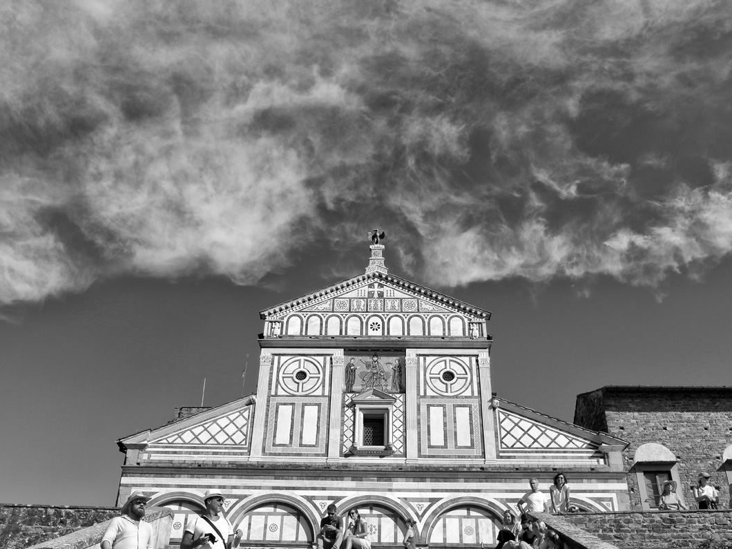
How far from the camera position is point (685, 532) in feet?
41.0

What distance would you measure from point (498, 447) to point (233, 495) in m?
8.98

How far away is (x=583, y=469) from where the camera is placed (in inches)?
834

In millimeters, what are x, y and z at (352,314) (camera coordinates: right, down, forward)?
(-532, 1592, 25092)

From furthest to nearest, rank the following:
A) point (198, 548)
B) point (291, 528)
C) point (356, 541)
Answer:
1. point (291, 528)
2. point (356, 541)
3. point (198, 548)

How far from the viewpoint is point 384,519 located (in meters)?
20.5

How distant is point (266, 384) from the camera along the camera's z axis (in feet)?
76.7

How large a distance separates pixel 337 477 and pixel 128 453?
7176mm

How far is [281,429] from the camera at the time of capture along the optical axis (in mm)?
22352

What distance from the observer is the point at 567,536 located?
10.7 meters

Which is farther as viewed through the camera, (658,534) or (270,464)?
(270,464)

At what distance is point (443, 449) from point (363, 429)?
287 cm

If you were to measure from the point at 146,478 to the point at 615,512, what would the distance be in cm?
1506

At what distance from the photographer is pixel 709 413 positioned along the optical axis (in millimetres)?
23652

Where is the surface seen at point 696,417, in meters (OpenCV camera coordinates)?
(12.22, 5.30, 23.62)

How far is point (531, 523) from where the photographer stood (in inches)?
431

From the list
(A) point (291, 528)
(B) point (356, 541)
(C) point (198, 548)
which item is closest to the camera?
(C) point (198, 548)

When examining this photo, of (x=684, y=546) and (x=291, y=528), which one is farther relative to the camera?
(x=291, y=528)

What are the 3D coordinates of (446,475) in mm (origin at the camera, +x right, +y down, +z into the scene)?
(2652, 6644, 21061)

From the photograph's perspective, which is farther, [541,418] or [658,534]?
[541,418]

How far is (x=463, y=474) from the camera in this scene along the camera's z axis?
69.0 ft

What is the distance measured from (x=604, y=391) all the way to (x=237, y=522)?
14095mm

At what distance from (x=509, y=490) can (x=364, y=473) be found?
475cm
